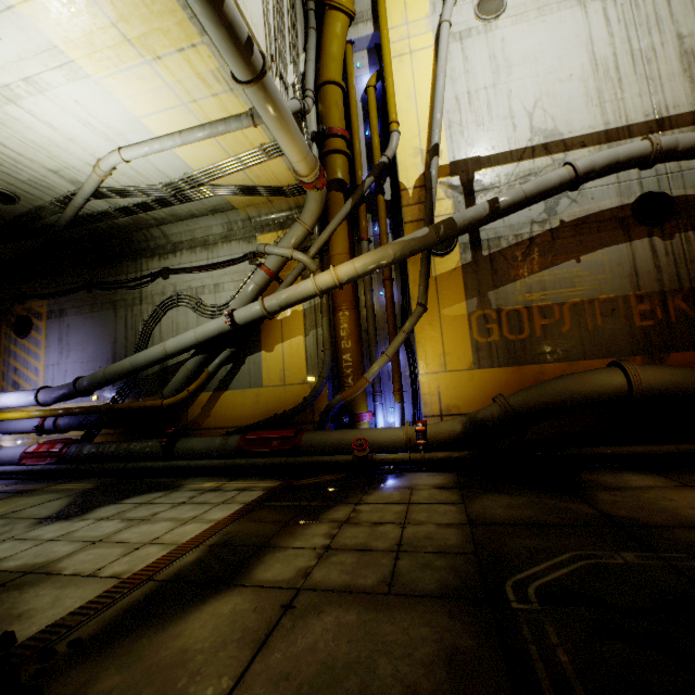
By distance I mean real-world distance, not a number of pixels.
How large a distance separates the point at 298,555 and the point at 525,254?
816cm

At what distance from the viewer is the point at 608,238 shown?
805 centimetres

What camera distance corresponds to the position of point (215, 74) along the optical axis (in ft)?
19.5

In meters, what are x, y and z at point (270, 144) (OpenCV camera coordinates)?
(-1.65, -4.36, 7.48)

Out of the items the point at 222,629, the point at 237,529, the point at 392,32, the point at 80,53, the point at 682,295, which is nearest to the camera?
the point at 222,629

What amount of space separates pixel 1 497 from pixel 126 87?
8393mm

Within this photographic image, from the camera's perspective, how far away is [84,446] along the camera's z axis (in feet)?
31.4

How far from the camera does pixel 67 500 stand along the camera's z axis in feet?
21.6

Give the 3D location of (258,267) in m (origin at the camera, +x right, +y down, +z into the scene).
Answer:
(-2.37, -2.13, 9.29)

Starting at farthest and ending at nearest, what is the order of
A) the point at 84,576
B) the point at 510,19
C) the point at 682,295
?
the point at 510,19, the point at 682,295, the point at 84,576

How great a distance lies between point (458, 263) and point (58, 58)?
333 inches

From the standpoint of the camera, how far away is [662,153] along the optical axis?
274 inches

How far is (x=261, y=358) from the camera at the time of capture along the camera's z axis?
9844 mm

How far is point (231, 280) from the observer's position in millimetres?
10367

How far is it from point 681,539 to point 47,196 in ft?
44.1

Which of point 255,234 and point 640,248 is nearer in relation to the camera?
point 640,248

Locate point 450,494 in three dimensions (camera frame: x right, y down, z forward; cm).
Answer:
(153, 219, 517)

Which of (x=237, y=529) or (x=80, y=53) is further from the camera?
(x=80, y=53)

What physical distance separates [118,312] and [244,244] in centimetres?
482

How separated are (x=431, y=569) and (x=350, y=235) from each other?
27.0 ft

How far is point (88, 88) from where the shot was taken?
603 centimetres

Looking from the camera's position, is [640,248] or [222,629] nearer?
[222,629]

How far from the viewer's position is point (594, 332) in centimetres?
791
